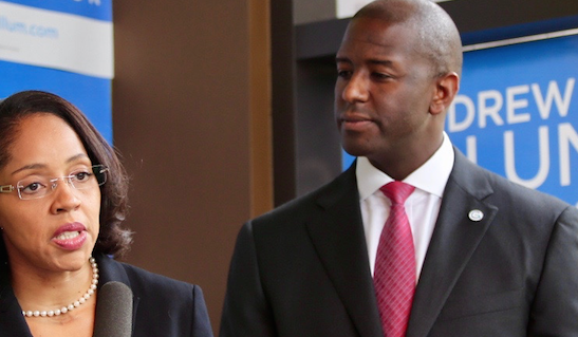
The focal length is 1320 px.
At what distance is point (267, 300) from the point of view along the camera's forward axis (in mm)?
3278

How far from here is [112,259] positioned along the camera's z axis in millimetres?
2772

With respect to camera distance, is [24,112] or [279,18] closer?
[24,112]

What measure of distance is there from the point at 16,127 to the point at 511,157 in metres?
2.36

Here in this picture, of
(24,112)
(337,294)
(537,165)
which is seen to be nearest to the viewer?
(24,112)

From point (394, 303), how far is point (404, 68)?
575 mm

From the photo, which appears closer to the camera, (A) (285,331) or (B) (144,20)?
(A) (285,331)

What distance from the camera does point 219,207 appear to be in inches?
192

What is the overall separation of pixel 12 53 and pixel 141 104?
547mm

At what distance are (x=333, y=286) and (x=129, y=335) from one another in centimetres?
110

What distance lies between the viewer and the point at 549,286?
3073 mm

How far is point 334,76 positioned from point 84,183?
2445 mm

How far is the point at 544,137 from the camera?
4543 mm

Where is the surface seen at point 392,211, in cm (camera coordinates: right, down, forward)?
(25, 11, 324)

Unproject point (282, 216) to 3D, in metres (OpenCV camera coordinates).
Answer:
(-0.02, 0.12, 3.40)

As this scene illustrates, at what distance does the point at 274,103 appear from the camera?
4.87 m

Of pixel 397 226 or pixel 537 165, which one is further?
pixel 537 165

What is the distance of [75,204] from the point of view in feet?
8.36

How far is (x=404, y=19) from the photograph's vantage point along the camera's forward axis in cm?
329

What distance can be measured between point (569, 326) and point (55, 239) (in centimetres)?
122

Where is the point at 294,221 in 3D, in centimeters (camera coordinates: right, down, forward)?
(1, 14, 338)

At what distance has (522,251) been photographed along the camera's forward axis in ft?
10.3

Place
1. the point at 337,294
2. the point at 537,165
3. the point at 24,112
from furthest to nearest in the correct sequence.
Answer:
the point at 537,165 > the point at 337,294 > the point at 24,112
